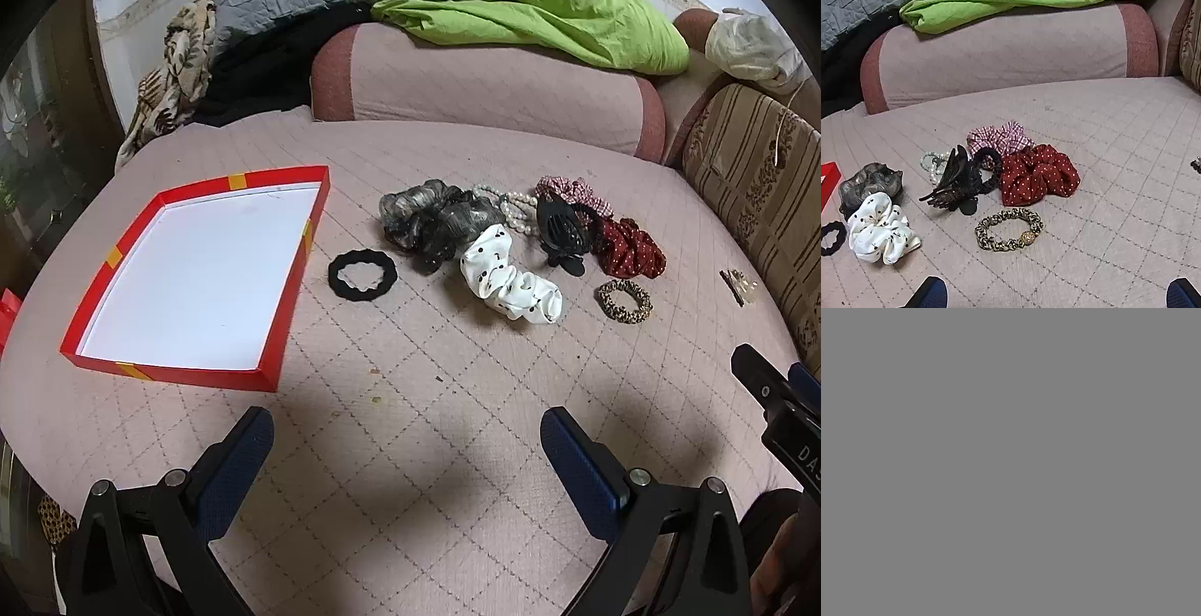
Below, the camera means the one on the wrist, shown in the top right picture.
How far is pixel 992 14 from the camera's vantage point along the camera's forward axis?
60.6 cm

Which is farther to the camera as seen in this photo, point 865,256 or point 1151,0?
point 1151,0

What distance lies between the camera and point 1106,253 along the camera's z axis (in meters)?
0.220

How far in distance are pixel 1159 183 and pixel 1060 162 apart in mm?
122

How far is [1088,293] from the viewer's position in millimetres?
190

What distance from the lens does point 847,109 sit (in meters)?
0.719

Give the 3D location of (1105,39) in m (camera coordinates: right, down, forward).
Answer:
(0.216, -0.289, 0.588)

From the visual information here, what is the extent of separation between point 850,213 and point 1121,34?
2.162 ft

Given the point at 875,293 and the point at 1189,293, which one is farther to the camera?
the point at 875,293

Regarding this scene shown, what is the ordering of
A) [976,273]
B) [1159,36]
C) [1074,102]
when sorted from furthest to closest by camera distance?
[1159,36]
[1074,102]
[976,273]

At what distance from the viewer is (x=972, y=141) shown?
38.0 cm

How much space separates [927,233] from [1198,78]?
633mm

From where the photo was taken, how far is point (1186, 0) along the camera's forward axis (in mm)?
498

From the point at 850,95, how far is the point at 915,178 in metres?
0.564

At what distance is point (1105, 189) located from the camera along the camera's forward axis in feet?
0.956

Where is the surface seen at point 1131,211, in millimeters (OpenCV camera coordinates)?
(125, 58, 256)

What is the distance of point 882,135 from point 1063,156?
387mm

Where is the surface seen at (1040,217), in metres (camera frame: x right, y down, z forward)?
(0.030, 0.066, 0.275)

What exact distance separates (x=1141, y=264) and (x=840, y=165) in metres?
0.526

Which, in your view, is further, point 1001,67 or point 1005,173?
point 1001,67

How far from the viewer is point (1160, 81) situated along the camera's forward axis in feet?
1.878

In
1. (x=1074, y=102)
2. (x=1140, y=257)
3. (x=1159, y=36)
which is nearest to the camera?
(x=1140, y=257)

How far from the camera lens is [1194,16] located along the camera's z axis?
1.593 ft
